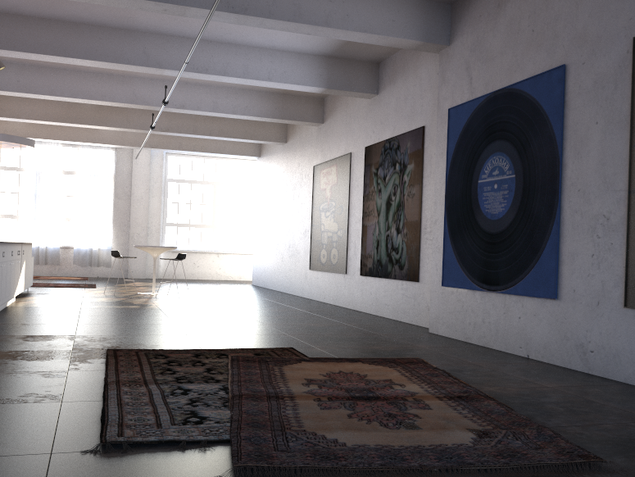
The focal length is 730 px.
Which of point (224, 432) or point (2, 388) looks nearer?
point (224, 432)

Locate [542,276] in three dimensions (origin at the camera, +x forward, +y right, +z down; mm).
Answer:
(6606, 2076, 352)

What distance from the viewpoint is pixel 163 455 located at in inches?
127

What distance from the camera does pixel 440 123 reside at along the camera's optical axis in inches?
347

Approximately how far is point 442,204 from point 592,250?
2888 mm

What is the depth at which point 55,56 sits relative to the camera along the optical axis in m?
10.1

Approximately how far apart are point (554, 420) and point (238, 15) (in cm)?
565

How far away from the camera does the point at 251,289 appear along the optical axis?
17388 mm

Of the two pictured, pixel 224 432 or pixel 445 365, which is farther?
pixel 445 365

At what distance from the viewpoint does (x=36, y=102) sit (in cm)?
1551

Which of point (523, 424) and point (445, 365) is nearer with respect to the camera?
point (523, 424)

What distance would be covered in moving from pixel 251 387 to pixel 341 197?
851 centimetres

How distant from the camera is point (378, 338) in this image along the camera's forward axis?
7.96 meters

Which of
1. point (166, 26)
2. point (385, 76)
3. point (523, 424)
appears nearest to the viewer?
point (523, 424)

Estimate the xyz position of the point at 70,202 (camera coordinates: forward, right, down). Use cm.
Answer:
(2111, -701, -104)

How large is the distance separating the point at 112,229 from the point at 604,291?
17600mm

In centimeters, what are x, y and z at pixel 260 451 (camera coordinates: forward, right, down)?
(320, -25, 93)

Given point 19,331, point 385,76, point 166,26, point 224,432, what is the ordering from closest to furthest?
point 224,432 → point 19,331 → point 166,26 → point 385,76

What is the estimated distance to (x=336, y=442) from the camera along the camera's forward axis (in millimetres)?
3405

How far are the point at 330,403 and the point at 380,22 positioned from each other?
547cm

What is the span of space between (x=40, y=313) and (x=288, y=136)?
28.1 feet

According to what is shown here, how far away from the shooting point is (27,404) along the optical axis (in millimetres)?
4170

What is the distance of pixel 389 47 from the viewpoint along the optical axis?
10.6 metres
